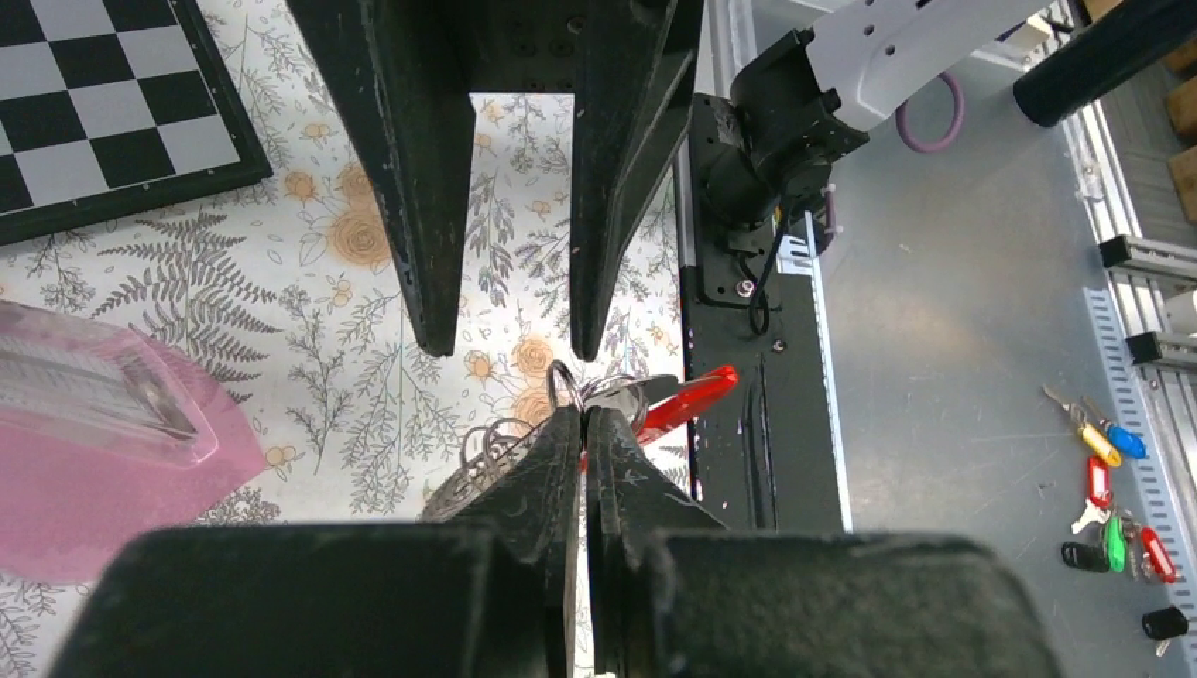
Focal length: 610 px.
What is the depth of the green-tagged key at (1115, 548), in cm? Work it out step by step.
Physical size ~ 4.5 cm
Edge pixels: (1115, 519), (1115, 571)
Size in the image = 571 - 519 = 52 px
Depth = focal length * physical size / size in the image = 610 * 4.5 / 52 = 52.8 cm
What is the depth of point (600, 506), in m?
0.084
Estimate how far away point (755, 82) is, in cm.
40.0
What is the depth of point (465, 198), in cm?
16.6
